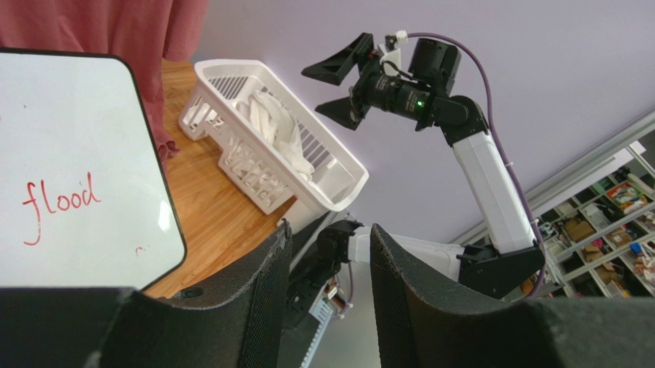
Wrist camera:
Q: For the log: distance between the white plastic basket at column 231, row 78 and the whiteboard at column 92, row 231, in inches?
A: 21 inches
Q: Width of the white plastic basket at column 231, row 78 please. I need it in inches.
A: 15 inches
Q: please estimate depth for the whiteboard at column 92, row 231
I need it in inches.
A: 15 inches
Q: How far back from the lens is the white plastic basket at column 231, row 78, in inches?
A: 32 inches
